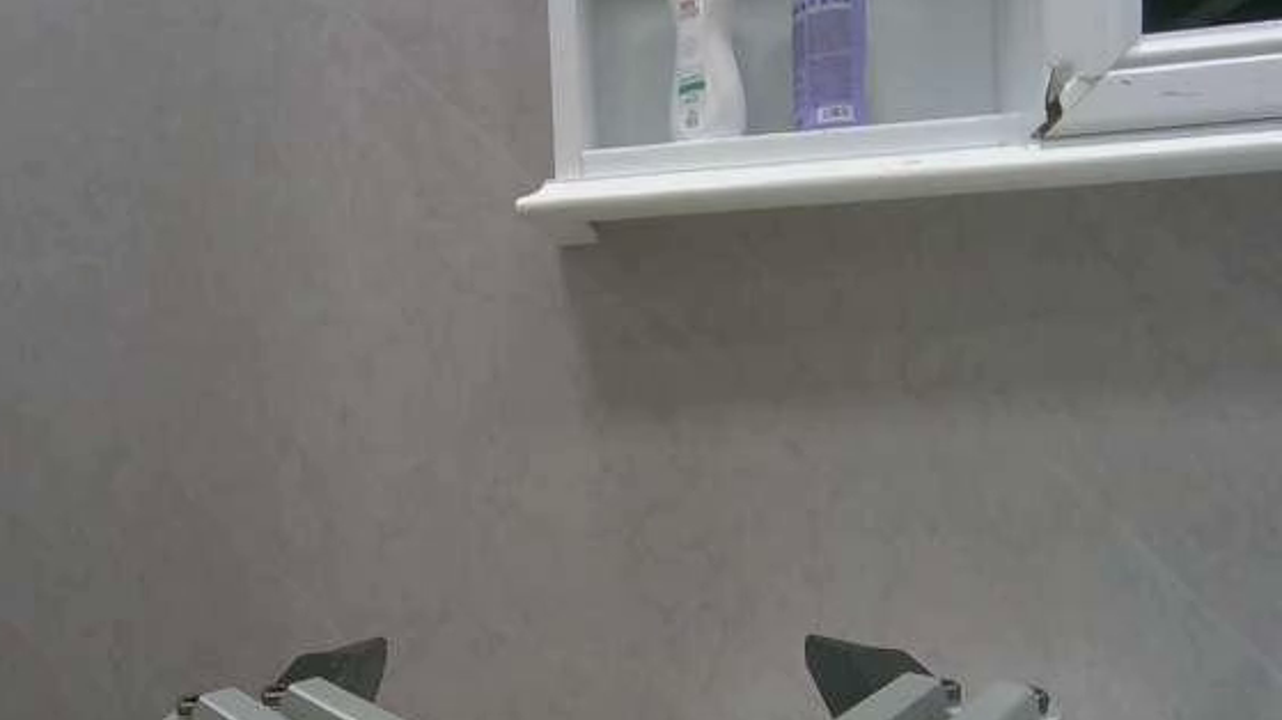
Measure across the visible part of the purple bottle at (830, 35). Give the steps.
Actual size ≈ 4.2 cm
Opposite edges: (794, 35), (865, 35)
Size in pixels = 865 - 794 = 71 px
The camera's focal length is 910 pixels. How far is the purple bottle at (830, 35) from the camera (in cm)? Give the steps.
Depth = focal length × actual size / size in pixels = 910 × 4.2 / 71 = 53.8 cm
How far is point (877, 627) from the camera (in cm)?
64.3
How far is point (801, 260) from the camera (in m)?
0.634
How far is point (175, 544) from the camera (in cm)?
75.6
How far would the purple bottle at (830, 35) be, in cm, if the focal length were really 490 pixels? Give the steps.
Depth = focal length × actual size / size in pixels = 490 × 4.2 / 71 = 29.0 cm
